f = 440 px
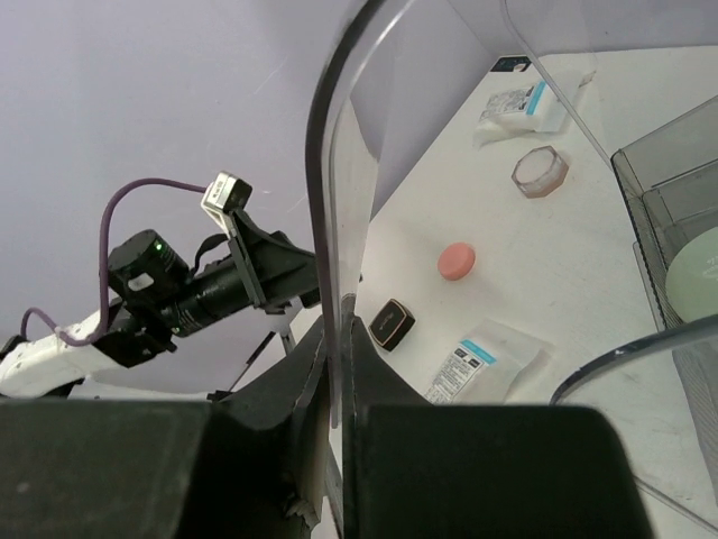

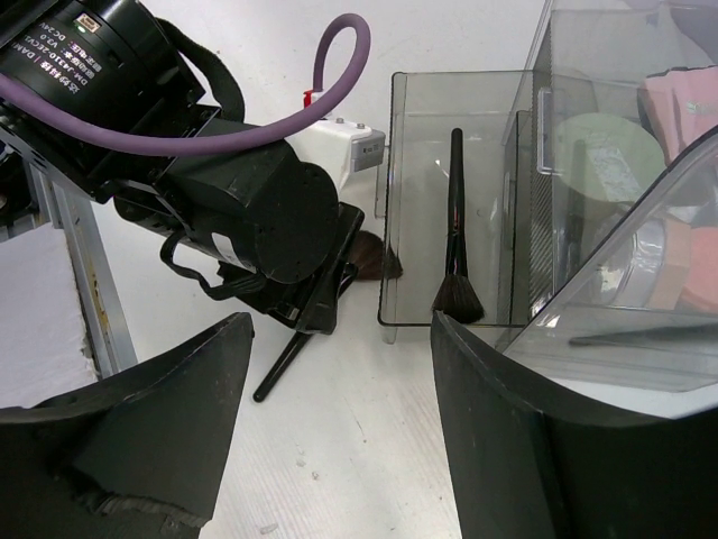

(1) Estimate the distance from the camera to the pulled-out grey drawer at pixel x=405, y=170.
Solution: Around 47.3 centimetres
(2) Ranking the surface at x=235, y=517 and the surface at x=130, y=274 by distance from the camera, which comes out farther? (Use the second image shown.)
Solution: The surface at x=130, y=274
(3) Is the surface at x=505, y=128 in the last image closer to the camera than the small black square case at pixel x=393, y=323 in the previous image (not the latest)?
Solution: Yes
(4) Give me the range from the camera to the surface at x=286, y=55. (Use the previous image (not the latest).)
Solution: Around 76.4 centimetres
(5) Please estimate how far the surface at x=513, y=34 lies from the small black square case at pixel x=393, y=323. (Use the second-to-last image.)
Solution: Around 55.5 centimetres
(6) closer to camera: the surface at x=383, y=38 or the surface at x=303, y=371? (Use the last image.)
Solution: The surface at x=303, y=371
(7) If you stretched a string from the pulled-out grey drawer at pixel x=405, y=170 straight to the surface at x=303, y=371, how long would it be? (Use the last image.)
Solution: Around 23.6 centimetres
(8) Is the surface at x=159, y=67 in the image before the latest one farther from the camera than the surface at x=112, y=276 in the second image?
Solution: Yes
